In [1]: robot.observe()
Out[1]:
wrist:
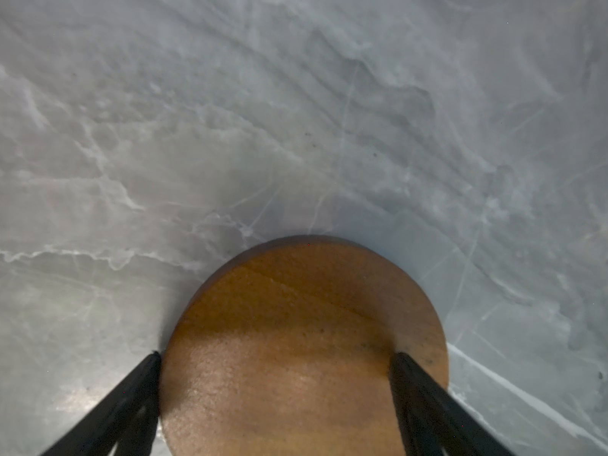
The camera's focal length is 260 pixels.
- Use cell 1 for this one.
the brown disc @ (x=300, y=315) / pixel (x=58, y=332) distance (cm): 8.8
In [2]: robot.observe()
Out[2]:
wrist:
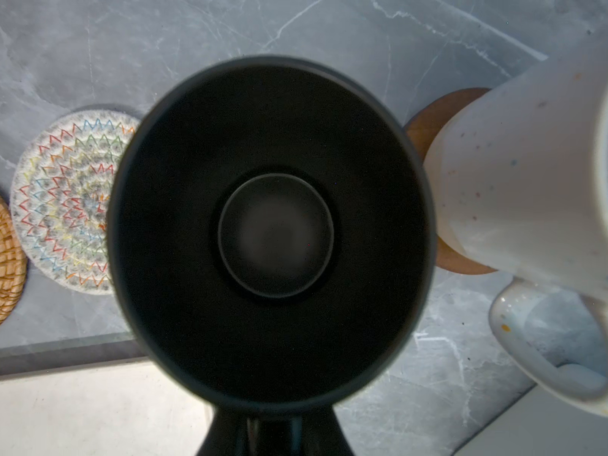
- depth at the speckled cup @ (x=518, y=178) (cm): 9.2
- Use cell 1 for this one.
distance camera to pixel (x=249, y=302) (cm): 8.6
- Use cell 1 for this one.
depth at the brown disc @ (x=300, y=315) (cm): 9.0
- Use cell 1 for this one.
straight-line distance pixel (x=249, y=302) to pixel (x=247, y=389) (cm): 3.1
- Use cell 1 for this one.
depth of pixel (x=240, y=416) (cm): 9.3
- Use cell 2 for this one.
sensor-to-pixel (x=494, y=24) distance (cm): 17.8
